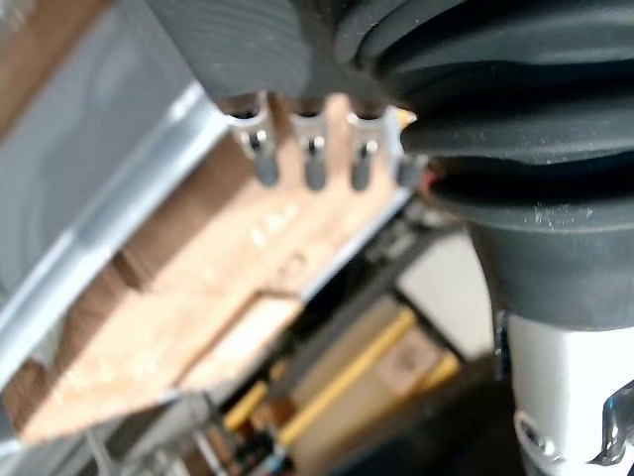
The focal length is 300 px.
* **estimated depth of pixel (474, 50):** 5 cm
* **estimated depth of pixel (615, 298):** 6 cm
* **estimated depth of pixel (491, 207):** 6 cm
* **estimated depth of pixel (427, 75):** 6 cm
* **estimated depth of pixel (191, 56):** 8 cm
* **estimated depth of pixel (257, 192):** 26 cm
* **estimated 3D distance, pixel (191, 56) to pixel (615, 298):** 12 cm
